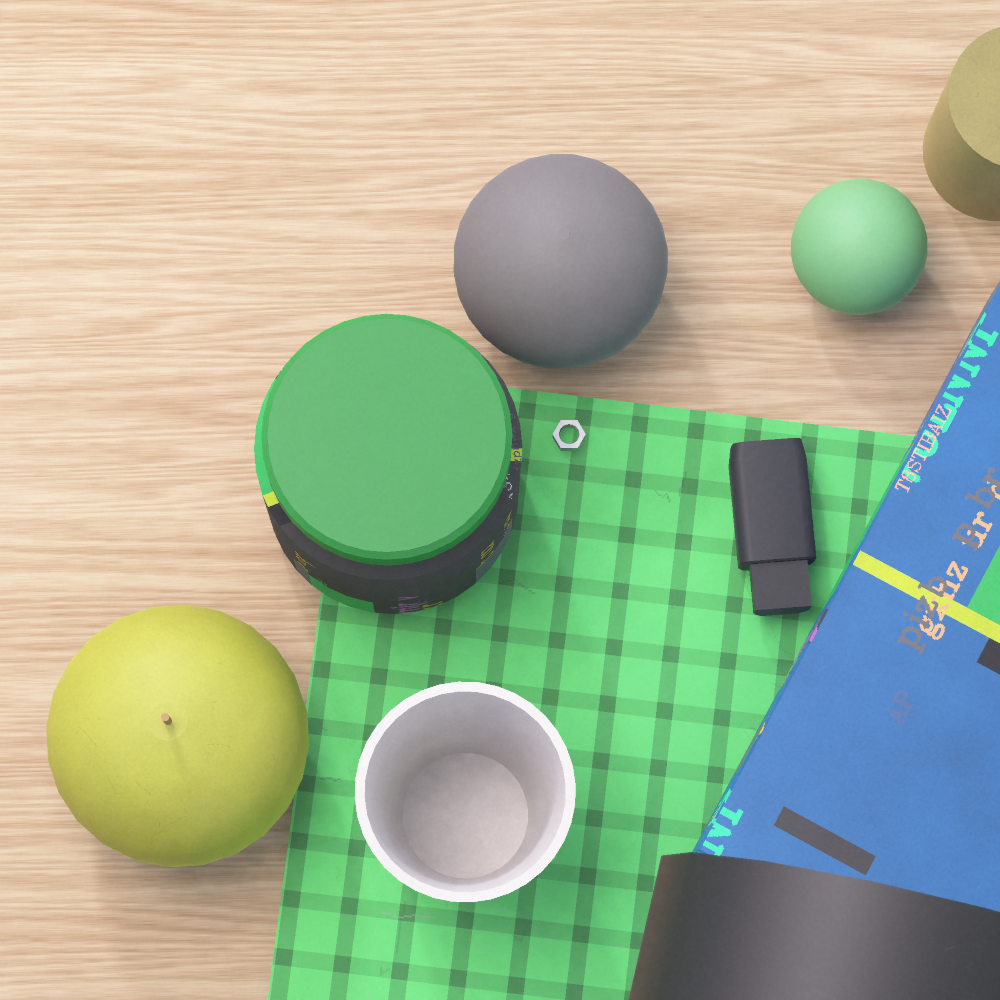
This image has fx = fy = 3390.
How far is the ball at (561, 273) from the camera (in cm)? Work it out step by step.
True size ≈ 6.9 cm
Edge pixels: (561, 154), (561, 368)
Size in pixels = 368 - 154 = 214 px
Depth = focal length * true size / size in pixels = 3390 * 6.9 / 214 = 109.3 cm
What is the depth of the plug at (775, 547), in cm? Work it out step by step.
True size ≈ 5.8 cm
Edge pixels: (765, 440), (782, 613)
Size in pixels = sqrt((782 - 765)^2 + (613 - 440)^2) = 174 px
Depth = focal length * true size / size in pixels = 3390 * 5.8 / 174 = 113.0 cm
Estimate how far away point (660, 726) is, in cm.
112.1
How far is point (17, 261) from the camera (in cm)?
115.0
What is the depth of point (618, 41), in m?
1.17
